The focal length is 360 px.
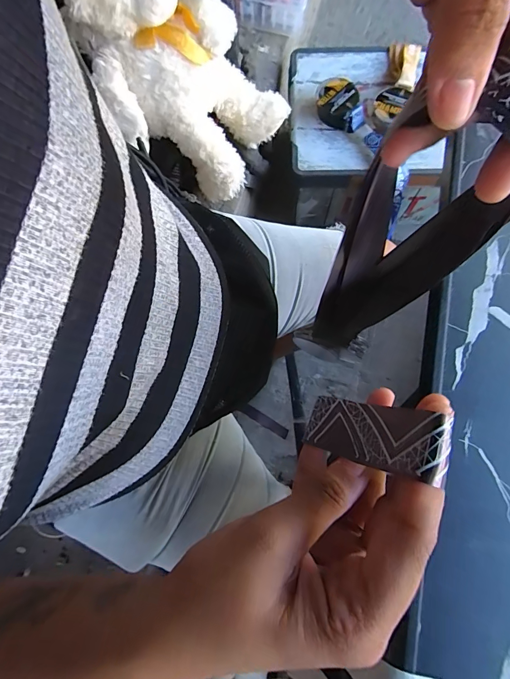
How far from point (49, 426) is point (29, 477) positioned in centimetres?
2.4

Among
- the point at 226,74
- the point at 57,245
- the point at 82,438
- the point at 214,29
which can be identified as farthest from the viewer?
the point at 226,74

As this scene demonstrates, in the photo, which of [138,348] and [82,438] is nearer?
[82,438]

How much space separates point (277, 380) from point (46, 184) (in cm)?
82.2

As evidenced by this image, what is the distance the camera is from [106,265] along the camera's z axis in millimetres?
185

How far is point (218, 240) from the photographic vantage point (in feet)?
1.244

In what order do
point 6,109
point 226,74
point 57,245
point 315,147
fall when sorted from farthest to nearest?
point 315,147, point 226,74, point 57,245, point 6,109

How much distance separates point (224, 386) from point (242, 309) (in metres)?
0.090

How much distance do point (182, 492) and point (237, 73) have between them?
60.6cm

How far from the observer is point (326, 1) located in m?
1.008

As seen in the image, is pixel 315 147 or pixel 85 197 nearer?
pixel 85 197

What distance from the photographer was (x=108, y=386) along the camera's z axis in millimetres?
218

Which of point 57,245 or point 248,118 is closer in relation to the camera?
point 57,245

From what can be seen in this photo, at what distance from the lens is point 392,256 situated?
0.260 meters

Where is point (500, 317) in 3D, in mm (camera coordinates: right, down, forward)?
(169, -15, 246)

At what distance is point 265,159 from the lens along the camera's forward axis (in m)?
0.663

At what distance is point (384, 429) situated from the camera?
145 millimetres

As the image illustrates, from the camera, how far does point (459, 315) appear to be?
246mm

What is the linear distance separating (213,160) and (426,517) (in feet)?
1.820

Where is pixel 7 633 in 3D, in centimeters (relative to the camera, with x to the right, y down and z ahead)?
(-13.7, 16.2, 19.7)

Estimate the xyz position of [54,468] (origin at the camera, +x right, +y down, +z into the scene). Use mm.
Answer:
(-105, 67, 188)

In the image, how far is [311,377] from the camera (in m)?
0.939

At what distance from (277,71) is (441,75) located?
75.9cm
